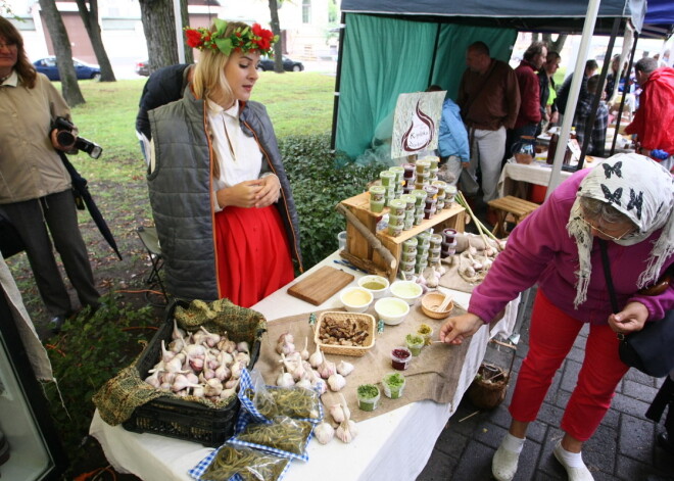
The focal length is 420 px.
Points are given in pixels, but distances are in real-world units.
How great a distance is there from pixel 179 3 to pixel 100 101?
10367 mm

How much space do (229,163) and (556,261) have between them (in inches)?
63.8

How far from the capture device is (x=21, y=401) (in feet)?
5.80

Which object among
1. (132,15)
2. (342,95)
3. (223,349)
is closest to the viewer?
(223,349)

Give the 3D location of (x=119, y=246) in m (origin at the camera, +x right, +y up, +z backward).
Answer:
(-2.49, -0.07, -4.76)

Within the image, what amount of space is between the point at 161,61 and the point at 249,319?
3.58 m

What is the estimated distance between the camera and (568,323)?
6.38ft

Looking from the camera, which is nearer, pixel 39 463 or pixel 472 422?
pixel 39 463

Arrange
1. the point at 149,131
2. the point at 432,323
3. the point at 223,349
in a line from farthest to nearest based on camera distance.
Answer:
the point at 149,131, the point at 432,323, the point at 223,349

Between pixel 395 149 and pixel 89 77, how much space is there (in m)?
17.6

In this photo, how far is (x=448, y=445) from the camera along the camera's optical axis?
250cm

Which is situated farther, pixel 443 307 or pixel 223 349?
pixel 443 307

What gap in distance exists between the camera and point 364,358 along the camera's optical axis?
183 cm

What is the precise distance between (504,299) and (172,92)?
2096mm

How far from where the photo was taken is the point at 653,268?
1.56 metres

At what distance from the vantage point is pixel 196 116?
1984 mm

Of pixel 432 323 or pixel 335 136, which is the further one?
pixel 335 136

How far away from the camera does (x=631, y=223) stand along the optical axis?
4.67 feet

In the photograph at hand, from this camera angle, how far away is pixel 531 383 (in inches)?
83.1

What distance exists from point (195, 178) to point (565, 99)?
7384 mm

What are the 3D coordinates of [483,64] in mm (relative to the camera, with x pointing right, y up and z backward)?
(1851, 2219, -5246)

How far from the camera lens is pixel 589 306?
1823mm

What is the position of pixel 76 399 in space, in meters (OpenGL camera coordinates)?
(-1.42, -0.87, -2.26)
